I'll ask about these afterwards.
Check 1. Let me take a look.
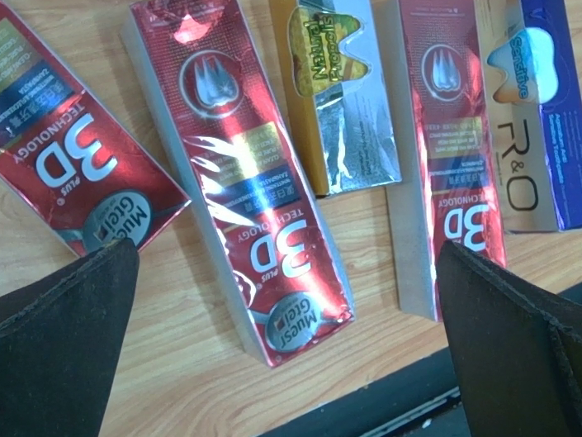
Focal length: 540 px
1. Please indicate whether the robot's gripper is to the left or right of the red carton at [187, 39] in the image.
Right
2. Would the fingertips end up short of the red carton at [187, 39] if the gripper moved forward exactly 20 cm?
No
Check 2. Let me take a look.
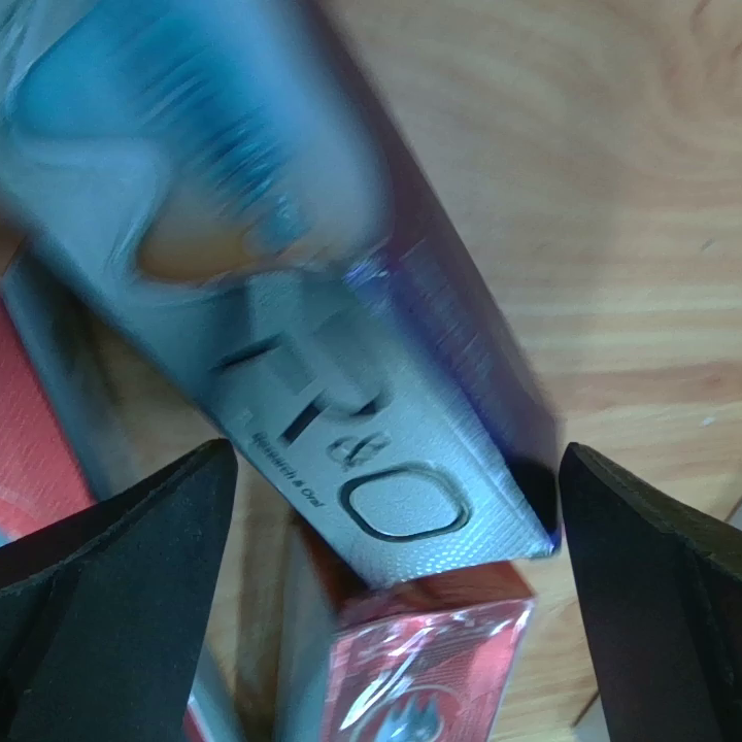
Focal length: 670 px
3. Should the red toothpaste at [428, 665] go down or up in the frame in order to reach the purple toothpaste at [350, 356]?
Up
